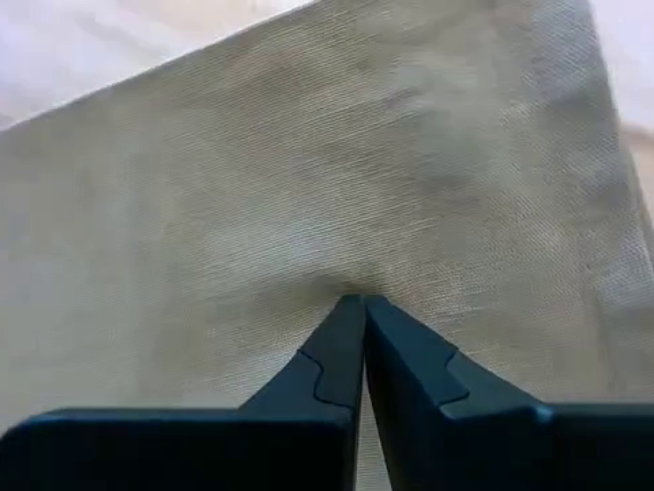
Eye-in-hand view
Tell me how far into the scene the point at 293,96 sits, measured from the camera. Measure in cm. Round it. 11 centimeters
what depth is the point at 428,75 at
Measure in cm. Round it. 10 centimeters
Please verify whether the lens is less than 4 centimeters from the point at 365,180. No
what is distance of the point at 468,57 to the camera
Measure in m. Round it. 0.10 meters
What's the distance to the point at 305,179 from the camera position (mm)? 113 millimeters
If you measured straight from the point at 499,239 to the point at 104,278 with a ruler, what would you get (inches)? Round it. 4 inches
